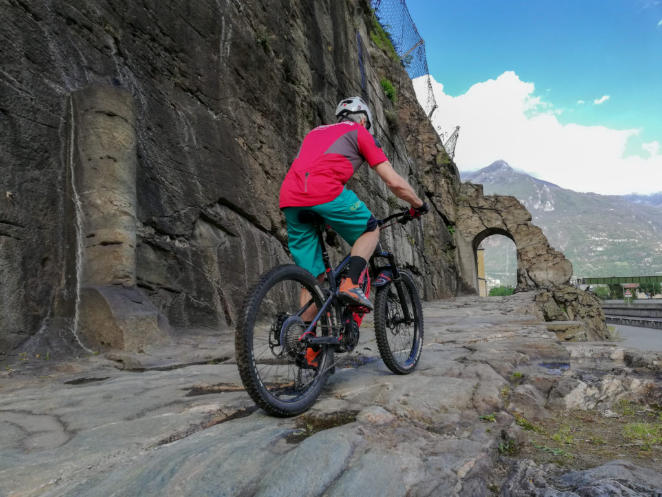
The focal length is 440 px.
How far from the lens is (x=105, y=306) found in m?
3.99

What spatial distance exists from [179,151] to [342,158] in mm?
3798

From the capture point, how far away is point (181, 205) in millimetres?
5598

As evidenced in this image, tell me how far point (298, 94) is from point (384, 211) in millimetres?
5261

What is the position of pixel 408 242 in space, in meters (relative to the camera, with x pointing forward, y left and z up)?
(15.80, -2.82, 0.22)

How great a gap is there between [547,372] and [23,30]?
532cm

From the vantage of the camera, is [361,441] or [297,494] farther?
[361,441]

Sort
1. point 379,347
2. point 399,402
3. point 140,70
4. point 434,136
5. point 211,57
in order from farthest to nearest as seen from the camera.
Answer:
1. point 434,136
2. point 211,57
3. point 140,70
4. point 379,347
5. point 399,402

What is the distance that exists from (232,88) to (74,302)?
4296mm

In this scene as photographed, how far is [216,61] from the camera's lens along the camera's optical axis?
6.72 m

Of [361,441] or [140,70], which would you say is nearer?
[361,441]

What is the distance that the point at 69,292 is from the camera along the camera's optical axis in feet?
13.3

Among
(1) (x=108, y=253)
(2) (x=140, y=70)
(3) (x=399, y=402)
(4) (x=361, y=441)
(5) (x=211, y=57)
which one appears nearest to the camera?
(4) (x=361, y=441)

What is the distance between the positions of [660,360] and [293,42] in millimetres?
8715

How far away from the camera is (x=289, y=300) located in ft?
8.71

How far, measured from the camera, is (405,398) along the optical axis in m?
2.27

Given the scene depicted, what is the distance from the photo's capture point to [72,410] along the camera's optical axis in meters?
2.19

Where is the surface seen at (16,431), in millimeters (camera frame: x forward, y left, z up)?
(1866, 1345, -781)

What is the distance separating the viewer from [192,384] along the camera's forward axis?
2779 mm

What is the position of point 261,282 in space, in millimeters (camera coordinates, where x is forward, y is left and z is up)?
(2045, 326, -159)

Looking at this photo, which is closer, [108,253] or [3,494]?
[3,494]

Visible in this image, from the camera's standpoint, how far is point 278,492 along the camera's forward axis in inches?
51.6

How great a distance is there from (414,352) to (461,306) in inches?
386
